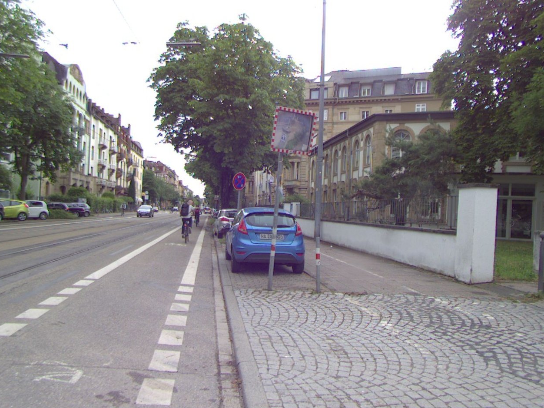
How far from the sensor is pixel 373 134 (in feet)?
99.1

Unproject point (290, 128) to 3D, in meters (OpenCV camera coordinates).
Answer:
(0.31, -1.26, 7.50)

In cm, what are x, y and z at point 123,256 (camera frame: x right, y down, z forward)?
(-382, 129, 1075)

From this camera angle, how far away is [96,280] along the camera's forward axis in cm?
730

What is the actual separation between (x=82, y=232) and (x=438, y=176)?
16.9 m

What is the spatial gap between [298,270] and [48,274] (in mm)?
5229

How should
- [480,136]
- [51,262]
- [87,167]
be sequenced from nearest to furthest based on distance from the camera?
[51,262], [480,136], [87,167]

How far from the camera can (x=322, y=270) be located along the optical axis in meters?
9.88

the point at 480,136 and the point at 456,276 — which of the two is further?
the point at 480,136

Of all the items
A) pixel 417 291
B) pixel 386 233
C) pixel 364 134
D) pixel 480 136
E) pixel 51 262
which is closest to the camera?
pixel 417 291

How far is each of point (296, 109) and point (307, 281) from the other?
3.26 meters

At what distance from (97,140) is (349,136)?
2195 inches

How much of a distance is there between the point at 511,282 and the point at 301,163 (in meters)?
51.7

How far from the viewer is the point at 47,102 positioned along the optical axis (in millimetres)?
31871

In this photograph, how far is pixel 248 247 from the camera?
9241mm

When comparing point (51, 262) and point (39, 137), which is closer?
point (51, 262)

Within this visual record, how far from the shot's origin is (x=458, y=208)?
29.8 ft

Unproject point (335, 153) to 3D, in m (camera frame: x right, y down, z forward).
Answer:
(5.85, -4.54, 40.59)

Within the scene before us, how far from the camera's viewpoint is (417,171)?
22591mm

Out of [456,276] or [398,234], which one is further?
[398,234]

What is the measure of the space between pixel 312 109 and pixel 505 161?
2432 centimetres

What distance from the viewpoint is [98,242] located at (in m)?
13.9

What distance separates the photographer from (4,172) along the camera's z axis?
39453mm
